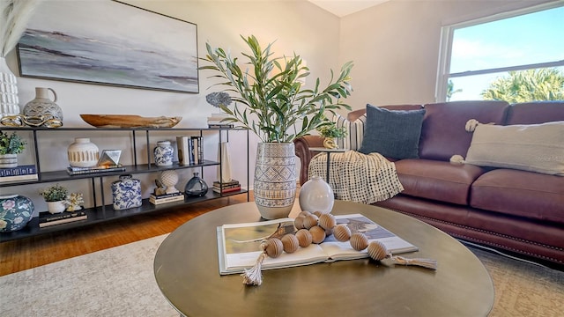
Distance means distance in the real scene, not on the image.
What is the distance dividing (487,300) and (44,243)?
7.26ft

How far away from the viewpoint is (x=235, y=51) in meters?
2.76

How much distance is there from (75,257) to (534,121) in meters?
2.98

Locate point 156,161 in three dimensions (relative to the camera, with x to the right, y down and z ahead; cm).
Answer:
(-102, 3, 212)

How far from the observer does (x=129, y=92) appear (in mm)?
2117

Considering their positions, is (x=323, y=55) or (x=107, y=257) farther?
(x=323, y=55)

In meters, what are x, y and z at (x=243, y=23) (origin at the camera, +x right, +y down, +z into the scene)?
(-0.41, -1.45, 2.79)

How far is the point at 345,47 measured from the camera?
3.93 meters

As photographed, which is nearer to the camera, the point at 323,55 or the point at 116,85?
the point at 116,85

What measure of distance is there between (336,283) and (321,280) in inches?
1.3

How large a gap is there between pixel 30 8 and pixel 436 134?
2928mm

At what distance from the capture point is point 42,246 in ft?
5.18

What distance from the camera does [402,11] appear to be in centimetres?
329

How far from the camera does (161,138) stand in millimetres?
2330

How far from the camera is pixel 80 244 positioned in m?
1.61

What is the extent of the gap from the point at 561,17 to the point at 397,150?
6.92 feet

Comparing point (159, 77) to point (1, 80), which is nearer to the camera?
point (1, 80)

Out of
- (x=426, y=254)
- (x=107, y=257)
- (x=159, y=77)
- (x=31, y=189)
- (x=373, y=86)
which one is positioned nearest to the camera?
(x=426, y=254)

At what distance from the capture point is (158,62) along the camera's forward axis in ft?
7.32

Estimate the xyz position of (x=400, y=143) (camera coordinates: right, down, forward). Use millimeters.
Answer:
(958, -118, 2105)

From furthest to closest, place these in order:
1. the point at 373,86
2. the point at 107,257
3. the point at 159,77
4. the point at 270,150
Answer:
the point at 373,86, the point at 159,77, the point at 107,257, the point at 270,150

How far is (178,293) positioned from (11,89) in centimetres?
184

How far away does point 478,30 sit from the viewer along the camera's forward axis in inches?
114
